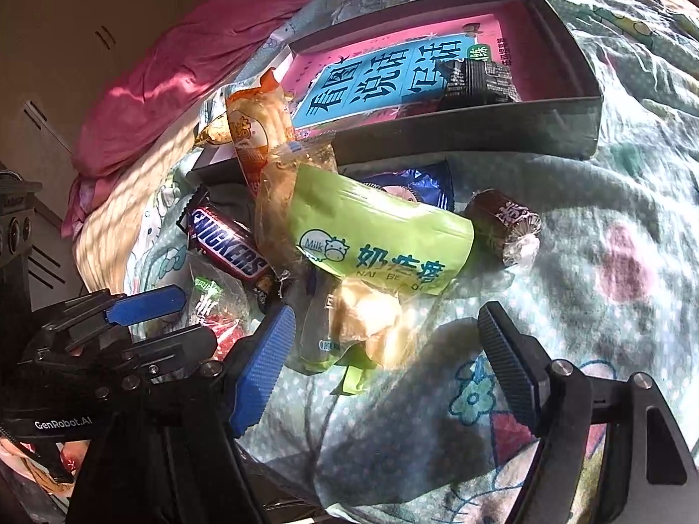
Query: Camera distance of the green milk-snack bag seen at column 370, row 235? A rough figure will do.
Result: Approximately 116 mm.
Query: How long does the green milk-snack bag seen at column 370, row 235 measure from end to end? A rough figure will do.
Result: Roughly 75 mm.
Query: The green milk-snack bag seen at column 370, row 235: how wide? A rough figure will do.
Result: About 35 mm, judging by the image.
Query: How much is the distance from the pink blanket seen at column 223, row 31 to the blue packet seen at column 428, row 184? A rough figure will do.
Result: Looks like 711 mm.
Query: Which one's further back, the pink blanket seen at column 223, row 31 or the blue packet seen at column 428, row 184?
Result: The pink blanket is deeper.
